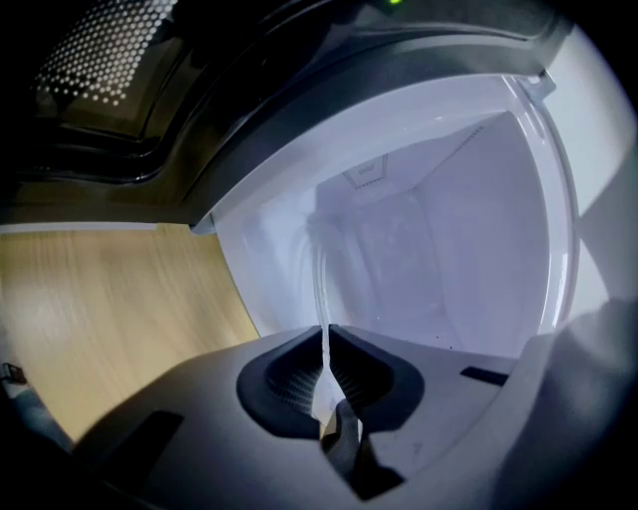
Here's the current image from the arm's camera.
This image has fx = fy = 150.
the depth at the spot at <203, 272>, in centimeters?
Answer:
10.3
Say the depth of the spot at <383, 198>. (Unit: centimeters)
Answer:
28.5
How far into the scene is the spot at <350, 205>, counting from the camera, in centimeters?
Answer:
29.1
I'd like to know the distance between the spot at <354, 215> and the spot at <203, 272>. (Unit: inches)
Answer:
11.3
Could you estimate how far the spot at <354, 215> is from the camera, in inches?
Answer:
12.5
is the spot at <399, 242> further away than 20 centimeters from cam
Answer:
Yep.
